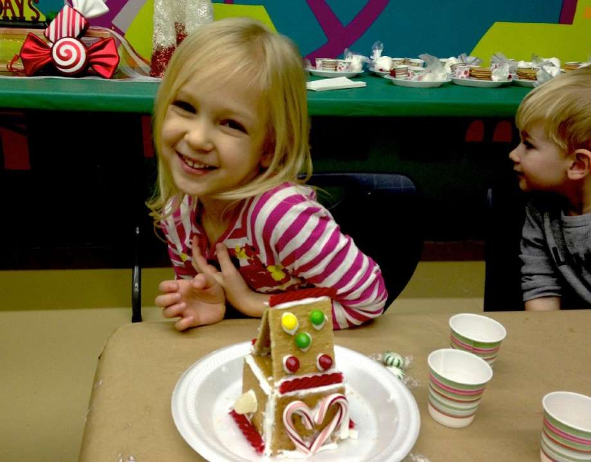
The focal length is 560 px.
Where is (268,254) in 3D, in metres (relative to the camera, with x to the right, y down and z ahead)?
(-0.05, 0.05, 1.13)

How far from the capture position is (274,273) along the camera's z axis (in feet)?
3.82

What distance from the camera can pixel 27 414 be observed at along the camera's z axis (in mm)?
1835

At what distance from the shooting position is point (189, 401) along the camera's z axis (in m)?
0.75

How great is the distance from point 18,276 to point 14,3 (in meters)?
1.23

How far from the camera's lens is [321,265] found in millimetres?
1041

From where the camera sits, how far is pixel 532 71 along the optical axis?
2.60 meters

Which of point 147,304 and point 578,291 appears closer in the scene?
point 578,291

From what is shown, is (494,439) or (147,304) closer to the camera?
(494,439)

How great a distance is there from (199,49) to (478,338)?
700 millimetres

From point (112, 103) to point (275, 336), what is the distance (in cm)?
151

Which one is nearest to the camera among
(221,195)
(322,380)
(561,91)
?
(322,380)

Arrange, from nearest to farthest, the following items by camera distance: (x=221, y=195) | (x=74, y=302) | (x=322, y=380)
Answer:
(x=322, y=380), (x=221, y=195), (x=74, y=302)

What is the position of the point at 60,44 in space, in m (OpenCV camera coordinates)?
(-0.89, -0.70, 2.12)

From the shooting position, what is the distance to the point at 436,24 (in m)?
2.84

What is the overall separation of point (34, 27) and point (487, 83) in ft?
6.33

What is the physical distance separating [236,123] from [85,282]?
191cm

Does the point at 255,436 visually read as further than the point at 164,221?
No

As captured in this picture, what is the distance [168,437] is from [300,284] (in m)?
0.53

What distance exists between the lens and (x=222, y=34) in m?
1.06

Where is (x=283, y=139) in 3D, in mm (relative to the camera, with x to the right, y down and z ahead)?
(-23, -179, 1099)

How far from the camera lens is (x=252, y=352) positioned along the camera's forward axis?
2.44 ft

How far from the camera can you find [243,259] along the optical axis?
3.85 ft
